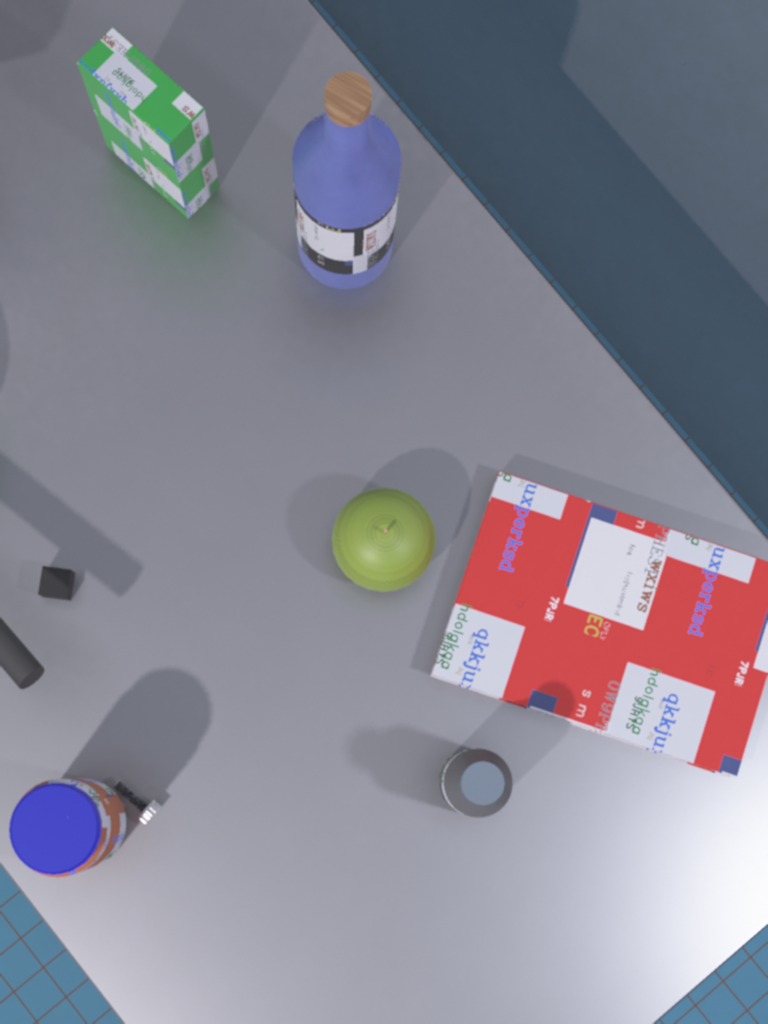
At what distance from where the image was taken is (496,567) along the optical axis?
4.247 ft

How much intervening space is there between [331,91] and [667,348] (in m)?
0.88

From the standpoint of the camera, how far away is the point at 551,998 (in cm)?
127.0

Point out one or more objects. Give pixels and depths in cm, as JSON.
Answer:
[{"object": "bolt", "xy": [138, 803], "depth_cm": 127.2}, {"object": "bottle", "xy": [475, 782], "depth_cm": 117.9}]

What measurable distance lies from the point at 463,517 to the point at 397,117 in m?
0.33

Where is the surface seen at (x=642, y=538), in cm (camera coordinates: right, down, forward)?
(19.9, 2.0, 130.1)

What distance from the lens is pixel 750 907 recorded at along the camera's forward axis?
4.216 feet

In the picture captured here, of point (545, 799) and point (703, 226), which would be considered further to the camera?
point (703, 226)

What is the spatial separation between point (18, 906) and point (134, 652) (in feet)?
2.37

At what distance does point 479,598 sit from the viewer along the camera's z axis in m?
1.29

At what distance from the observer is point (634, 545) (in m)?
1.30

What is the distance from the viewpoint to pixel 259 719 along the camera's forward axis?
4.252 ft

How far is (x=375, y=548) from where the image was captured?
4.092 ft

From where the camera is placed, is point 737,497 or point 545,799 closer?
point 545,799

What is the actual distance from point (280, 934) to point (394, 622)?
25.1 cm

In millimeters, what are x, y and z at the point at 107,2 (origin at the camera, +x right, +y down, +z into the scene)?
(-226, -417, 1382)

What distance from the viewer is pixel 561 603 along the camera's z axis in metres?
1.29

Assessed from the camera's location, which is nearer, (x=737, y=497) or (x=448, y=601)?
(x=448, y=601)
